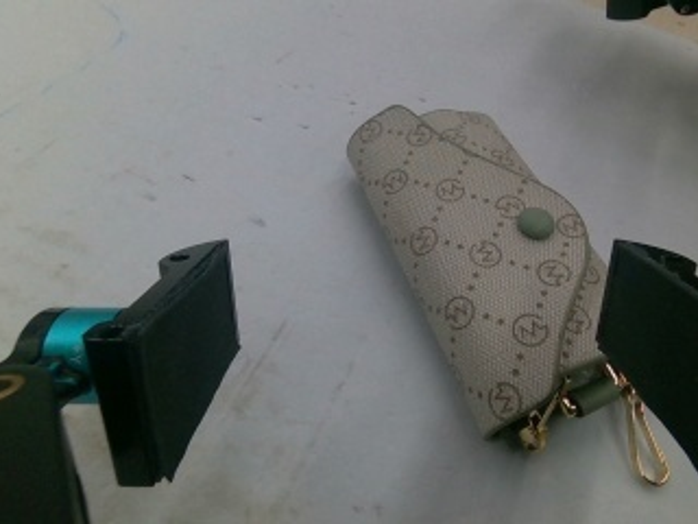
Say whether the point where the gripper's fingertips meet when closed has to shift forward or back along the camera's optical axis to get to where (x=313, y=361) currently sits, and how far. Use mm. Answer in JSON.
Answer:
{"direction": "forward", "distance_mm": 21}

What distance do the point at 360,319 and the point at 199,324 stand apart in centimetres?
6.7

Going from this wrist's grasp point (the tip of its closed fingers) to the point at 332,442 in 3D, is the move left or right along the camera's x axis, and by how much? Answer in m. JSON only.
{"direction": "left", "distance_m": 0.020}

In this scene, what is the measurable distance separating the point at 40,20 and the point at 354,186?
0.551 ft

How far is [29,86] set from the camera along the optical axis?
0.629ft

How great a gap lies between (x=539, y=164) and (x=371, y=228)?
85 millimetres

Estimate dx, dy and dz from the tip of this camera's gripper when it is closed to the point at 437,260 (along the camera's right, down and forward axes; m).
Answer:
(0.008, -0.008, 0.016)

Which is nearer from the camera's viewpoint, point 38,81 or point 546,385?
point 546,385

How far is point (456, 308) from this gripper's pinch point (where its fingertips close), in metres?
0.01

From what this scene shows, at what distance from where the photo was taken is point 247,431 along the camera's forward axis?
12.0cm

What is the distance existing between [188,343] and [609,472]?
0.11 metres

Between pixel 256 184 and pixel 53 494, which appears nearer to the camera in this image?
pixel 53 494

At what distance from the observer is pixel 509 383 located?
0.11 metres

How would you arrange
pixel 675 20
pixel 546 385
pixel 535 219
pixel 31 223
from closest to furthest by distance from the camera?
pixel 546 385, pixel 535 219, pixel 31 223, pixel 675 20

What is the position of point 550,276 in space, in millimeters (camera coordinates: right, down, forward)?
(52, 4, 120)

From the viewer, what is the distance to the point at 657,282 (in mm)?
80

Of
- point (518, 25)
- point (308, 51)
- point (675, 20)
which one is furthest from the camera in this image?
point (675, 20)

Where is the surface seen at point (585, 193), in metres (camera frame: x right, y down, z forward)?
(0.097, -0.028, 0.189)

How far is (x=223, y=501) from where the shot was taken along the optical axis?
0.11m

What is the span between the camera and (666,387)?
77mm

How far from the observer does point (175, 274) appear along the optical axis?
0.274 ft

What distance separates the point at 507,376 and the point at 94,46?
0.22 metres

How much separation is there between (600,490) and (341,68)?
19.6 centimetres

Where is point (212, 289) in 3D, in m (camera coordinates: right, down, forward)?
(-0.025, 0.005, 0.089)

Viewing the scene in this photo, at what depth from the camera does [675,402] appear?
7.5 centimetres

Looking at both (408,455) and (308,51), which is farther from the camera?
(308,51)

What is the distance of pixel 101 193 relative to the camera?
0.16 m
